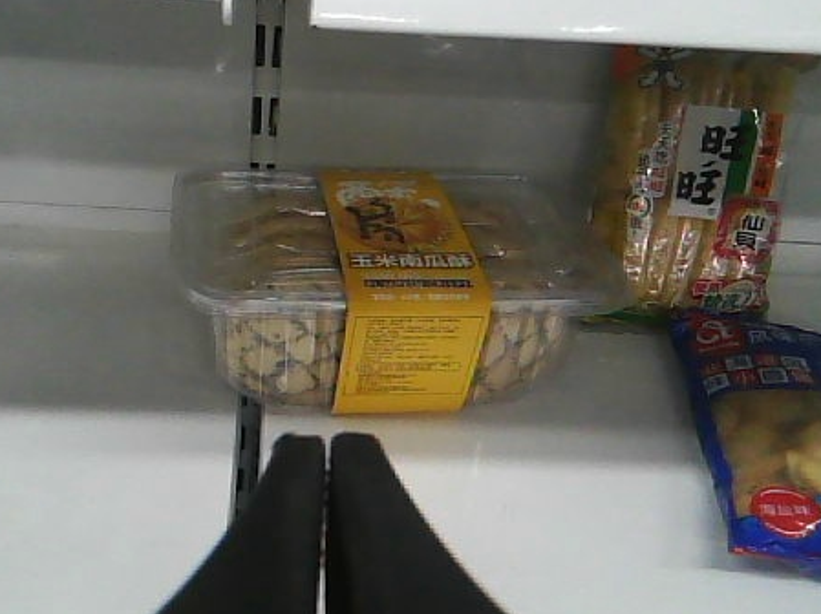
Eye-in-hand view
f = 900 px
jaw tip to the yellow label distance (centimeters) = 33.5
